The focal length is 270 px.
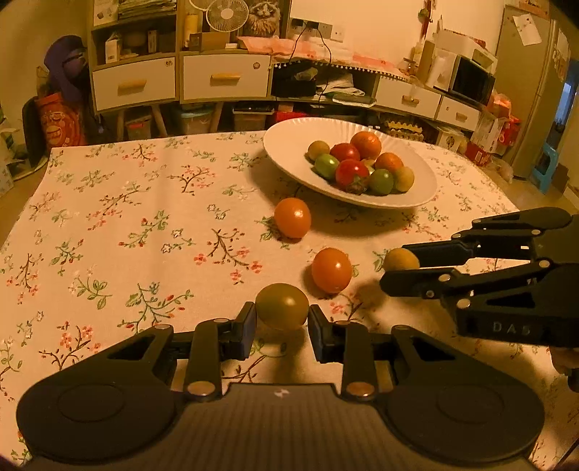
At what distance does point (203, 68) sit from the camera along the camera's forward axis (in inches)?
34.53

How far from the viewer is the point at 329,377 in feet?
0.50

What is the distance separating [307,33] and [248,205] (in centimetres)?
133.1

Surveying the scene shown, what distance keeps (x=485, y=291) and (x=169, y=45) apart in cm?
127.0

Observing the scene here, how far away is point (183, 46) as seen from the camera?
2.747ft

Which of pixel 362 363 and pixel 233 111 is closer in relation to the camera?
pixel 362 363

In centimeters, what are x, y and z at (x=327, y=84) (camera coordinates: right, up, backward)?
(21.7, 77.0, -109.2)

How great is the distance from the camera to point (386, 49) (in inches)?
46.39

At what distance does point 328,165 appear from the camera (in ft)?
0.94

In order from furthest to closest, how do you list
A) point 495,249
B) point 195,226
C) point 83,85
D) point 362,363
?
point 83,85
point 195,226
point 495,249
point 362,363

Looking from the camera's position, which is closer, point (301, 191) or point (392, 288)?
point (392, 288)

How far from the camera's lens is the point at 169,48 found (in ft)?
2.73

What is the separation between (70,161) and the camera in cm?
28.4

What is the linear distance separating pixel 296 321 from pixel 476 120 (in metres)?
2.02

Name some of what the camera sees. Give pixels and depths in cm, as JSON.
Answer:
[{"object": "olive-green tomato", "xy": [282, 306], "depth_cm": 14.4}, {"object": "white plate", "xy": [290, 155], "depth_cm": 29.5}]

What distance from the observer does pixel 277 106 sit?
3.706ft

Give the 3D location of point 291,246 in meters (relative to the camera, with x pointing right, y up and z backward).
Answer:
(0.008, 0.001, -0.230)

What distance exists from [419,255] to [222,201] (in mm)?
183
